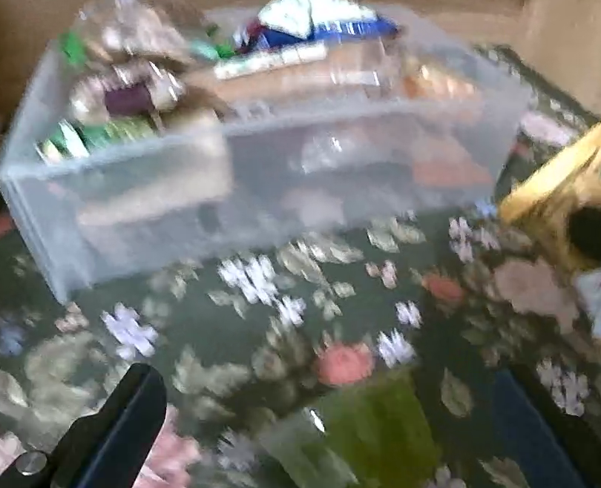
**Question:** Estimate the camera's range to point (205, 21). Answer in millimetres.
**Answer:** 258 millimetres

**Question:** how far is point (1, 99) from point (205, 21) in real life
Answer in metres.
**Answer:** 0.200 metres

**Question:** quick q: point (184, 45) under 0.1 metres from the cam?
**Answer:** no

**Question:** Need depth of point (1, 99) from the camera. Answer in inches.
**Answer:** 12.2 inches

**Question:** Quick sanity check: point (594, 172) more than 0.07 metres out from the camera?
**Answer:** yes

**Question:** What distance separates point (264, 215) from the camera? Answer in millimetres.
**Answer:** 211 millimetres

